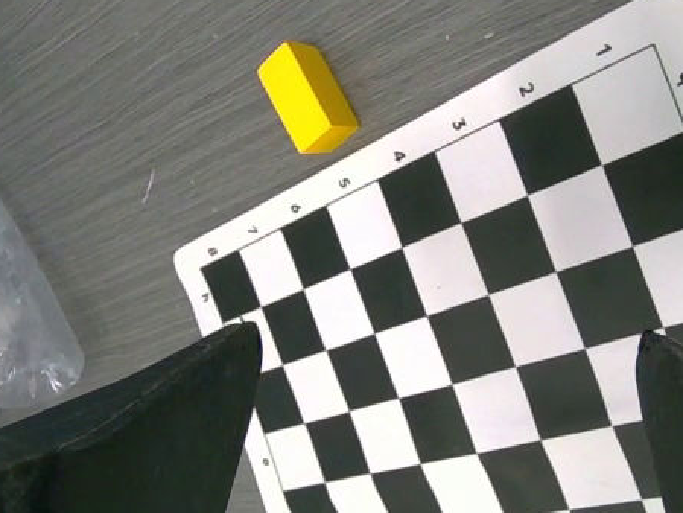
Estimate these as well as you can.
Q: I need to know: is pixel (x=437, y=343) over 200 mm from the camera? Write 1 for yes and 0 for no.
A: 1
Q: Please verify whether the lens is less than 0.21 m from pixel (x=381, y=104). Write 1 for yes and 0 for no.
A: 0
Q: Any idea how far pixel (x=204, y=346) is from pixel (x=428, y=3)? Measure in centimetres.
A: 23.1
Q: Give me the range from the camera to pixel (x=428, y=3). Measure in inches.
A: 12.2
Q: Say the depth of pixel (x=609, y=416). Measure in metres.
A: 0.281
